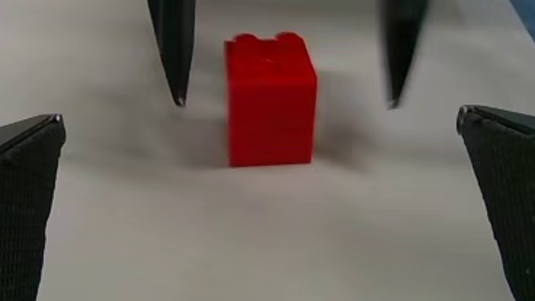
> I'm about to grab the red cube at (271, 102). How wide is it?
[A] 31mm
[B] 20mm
A
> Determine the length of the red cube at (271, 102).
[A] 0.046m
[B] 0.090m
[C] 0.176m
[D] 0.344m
A
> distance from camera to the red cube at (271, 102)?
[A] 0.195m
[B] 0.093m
A
